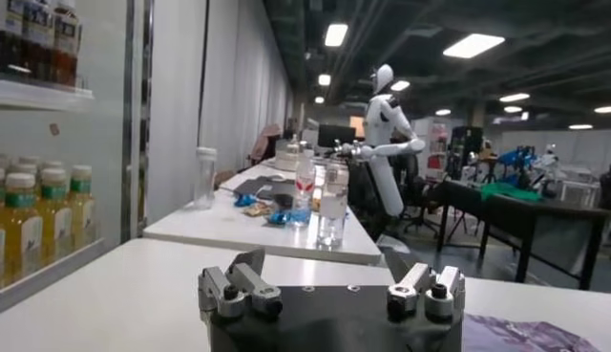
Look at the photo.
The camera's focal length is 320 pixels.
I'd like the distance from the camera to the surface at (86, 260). 0.747 m
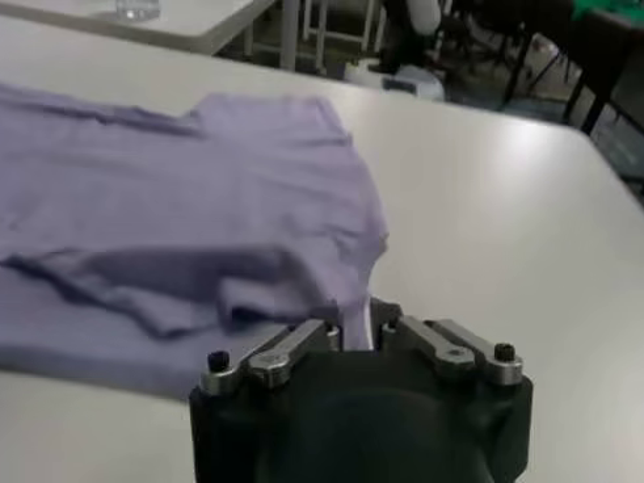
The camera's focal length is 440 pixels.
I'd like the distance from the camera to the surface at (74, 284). 0.287 m
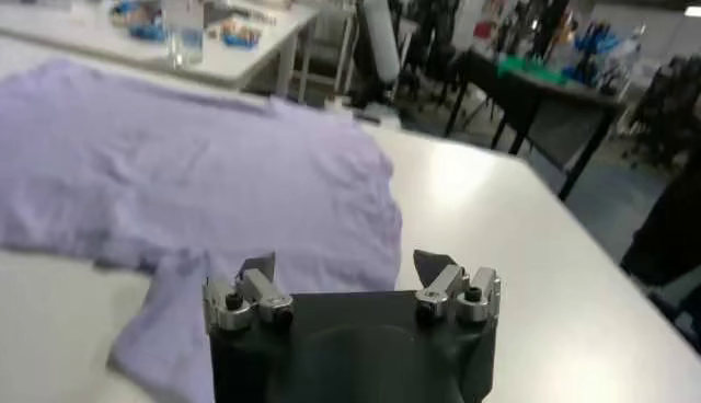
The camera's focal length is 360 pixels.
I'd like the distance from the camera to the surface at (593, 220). 2.117 m
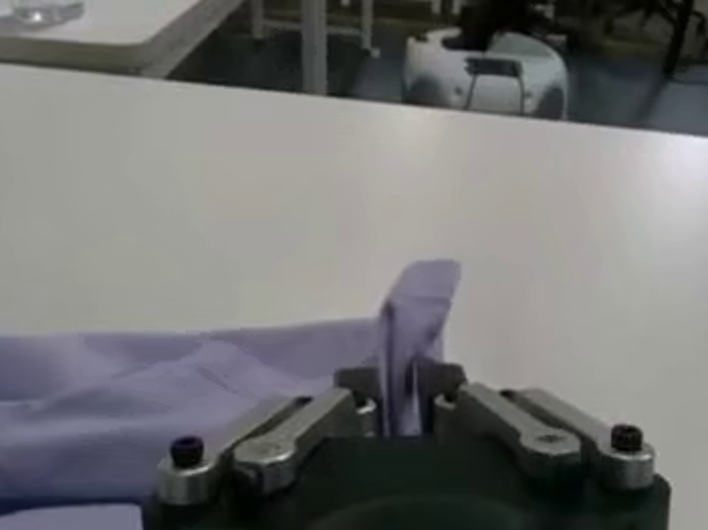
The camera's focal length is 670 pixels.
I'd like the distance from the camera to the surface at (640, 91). 2.745 m
